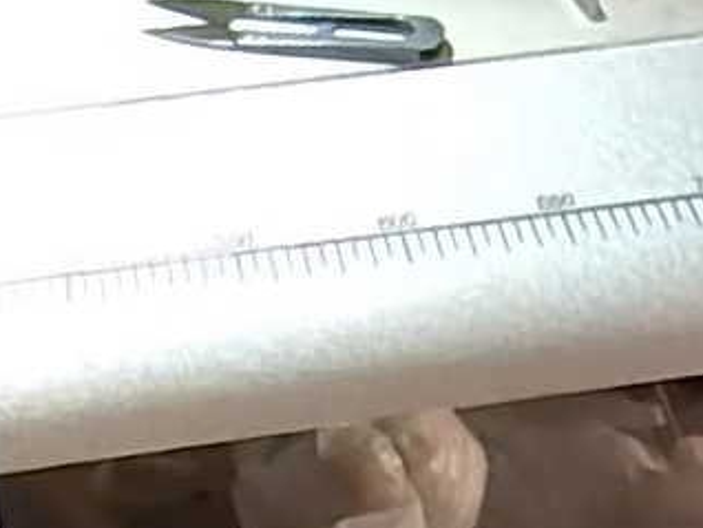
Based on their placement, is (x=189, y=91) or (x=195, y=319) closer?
(x=195, y=319)

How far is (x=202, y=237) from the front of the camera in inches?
15.01

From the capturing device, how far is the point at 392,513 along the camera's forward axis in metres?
0.520

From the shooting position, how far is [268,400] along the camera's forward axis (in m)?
0.373

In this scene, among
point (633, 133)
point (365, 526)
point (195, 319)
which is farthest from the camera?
point (365, 526)

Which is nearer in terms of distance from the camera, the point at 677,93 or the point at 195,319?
the point at 195,319

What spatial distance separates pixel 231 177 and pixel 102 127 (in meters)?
0.047

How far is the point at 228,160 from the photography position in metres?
0.400

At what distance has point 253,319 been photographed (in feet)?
1.211

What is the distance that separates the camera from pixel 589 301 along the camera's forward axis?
0.387 meters

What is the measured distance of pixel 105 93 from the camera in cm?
41.4

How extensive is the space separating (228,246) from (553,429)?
0.572 m

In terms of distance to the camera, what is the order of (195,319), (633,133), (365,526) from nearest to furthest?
(195,319) → (633,133) → (365,526)

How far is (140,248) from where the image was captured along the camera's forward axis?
376 mm

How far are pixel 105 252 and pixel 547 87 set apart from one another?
0.511 ft

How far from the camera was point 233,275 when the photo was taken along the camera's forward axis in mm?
375

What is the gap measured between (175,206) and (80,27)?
86 mm

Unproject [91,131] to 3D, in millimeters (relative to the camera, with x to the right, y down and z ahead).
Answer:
(-83, -42, 404)

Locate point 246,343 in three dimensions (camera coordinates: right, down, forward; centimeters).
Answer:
(-3.0, 2.2, 36.7)

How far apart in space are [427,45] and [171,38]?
87 mm

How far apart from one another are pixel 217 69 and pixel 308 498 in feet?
0.686

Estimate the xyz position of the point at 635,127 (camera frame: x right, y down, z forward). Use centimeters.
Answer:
(9.0, -4.4, 41.9)
